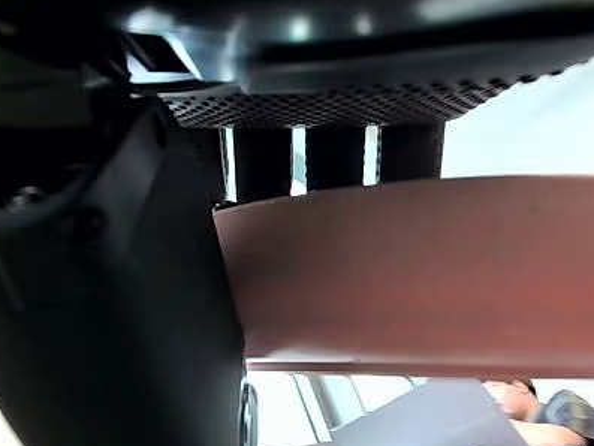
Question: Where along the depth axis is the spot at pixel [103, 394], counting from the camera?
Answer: I'd say 5.2 cm.

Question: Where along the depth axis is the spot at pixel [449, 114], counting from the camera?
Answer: I'd say 8.3 cm.

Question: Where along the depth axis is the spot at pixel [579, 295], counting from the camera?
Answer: I'd say 6.8 cm.

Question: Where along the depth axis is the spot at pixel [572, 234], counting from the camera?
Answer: I'd say 6.9 cm.

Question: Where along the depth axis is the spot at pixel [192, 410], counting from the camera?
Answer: I'd say 5.9 cm.

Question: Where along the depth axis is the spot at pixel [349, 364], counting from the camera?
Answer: I'd say 7.8 cm.

